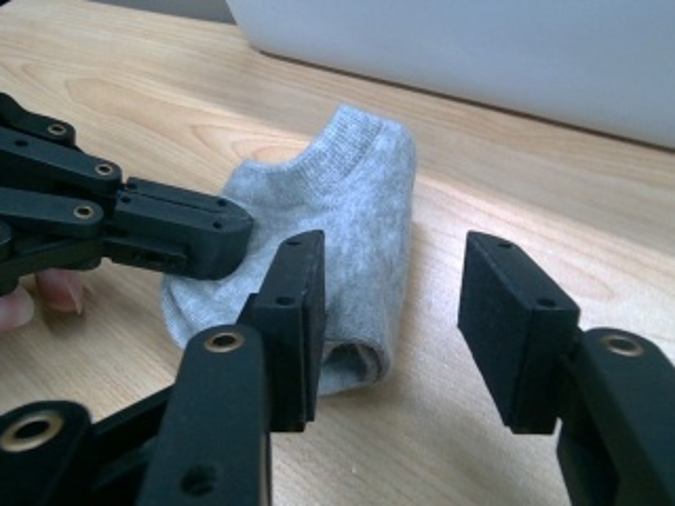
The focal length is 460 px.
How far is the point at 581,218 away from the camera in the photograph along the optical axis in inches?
5.97

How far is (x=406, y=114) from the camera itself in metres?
0.203

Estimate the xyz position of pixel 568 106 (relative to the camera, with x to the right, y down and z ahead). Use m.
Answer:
(0.086, -0.055, 0.166)

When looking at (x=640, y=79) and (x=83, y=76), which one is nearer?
(x=640, y=79)

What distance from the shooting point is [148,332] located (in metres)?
0.167

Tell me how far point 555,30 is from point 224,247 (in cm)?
12.7

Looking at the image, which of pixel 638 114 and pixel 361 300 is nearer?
pixel 361 300

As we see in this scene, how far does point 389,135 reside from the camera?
0.134m

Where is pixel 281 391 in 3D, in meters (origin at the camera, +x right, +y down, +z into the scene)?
(-0.009, 0.022, 0.073)

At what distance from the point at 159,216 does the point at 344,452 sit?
0.086 metres

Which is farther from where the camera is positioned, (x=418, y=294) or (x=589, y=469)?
(x=418, y=294)

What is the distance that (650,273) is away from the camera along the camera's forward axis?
0.442 feet

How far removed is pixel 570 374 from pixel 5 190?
139 millimetres

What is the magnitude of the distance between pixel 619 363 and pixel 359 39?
7.17 inches

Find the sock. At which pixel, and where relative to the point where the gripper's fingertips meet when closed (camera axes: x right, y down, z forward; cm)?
[353, 211], offset (-0.9, -1.8, 1.6)

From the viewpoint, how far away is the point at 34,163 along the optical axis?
13.6cm

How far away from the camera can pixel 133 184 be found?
143 mm

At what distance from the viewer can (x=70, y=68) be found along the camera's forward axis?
30.8cm
